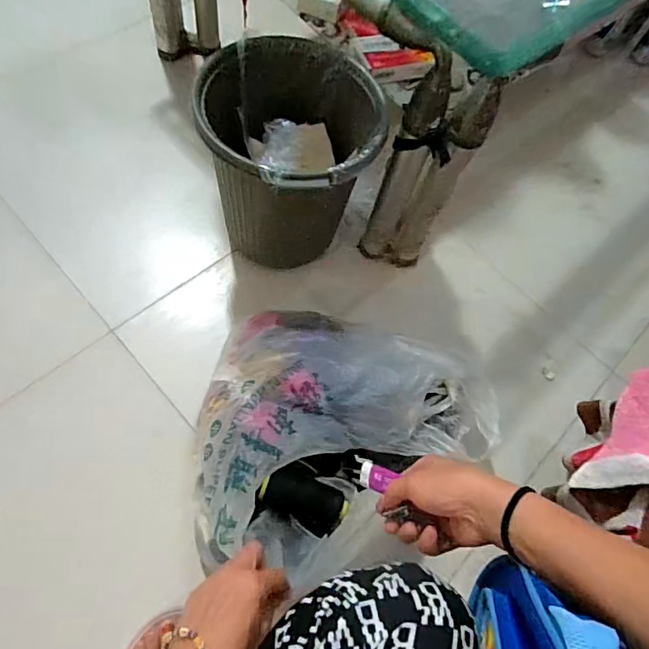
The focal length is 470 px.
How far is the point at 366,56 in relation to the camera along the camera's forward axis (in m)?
0.79

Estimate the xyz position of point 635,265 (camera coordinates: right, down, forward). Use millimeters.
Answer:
(608, -115, 919)

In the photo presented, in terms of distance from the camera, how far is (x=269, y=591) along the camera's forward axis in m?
0.40

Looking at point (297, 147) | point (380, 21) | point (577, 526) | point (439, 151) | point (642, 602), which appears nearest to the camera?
point (642, 602)

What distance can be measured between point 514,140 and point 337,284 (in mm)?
585

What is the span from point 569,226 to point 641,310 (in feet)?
0.68

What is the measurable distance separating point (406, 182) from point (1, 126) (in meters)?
0.58

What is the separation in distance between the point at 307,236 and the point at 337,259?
0.214ft

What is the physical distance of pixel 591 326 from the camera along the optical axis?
84.6 cm

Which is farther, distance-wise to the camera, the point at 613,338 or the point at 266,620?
the point at 613,338

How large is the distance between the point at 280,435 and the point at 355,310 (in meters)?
0.32

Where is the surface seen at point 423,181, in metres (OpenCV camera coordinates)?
(0.138, -0.200, 0.658)

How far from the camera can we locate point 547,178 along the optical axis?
955 mm

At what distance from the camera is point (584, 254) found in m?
0.91

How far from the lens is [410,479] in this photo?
1.281 feet

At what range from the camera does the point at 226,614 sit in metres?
0.37

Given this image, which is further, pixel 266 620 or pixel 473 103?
pixel 473 103

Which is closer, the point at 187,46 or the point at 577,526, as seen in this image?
the point at 577,526

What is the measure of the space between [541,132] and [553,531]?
1000 millimetres

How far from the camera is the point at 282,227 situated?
78.2 cm

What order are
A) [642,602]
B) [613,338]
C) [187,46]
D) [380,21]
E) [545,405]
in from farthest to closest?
[187,46], [613,338], [545,405], [380,21], [642,602]

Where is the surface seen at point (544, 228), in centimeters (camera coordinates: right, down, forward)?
(43.0, -18.7, 92.1)

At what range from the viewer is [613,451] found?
525 millimetres
